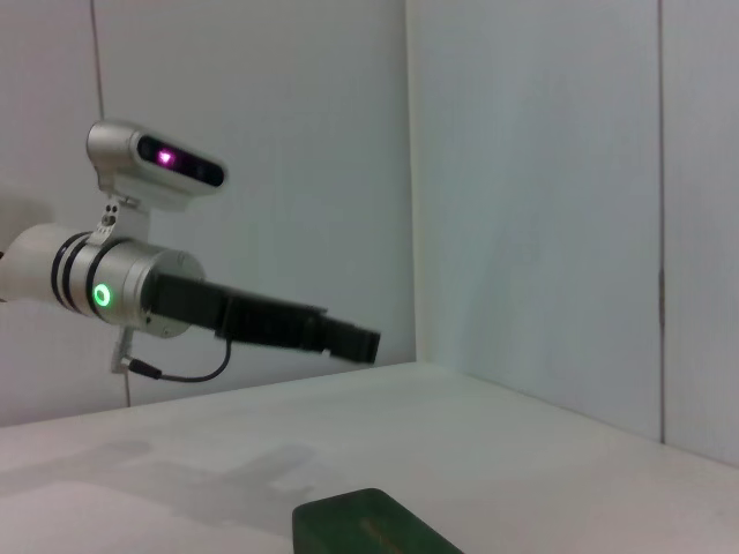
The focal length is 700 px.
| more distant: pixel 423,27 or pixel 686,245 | Pixel 423,27. |
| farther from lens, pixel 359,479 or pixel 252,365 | Pixel 252,365. |
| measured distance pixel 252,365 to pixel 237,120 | 31 cm. |
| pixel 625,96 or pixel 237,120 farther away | Pixel 237,120. |
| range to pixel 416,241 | 100 cm. |
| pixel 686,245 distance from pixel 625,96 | 15 cm. |
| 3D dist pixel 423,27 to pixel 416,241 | 29 cm. |
